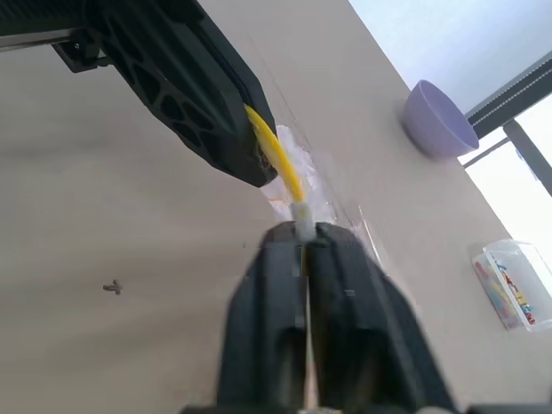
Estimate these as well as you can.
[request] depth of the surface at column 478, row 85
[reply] 835 mm
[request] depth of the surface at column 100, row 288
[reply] 150 mm
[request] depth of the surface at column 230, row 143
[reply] 107 mm
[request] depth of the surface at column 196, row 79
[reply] 102 mm
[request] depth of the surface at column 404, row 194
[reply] 419 mm
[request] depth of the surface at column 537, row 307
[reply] 437 mm
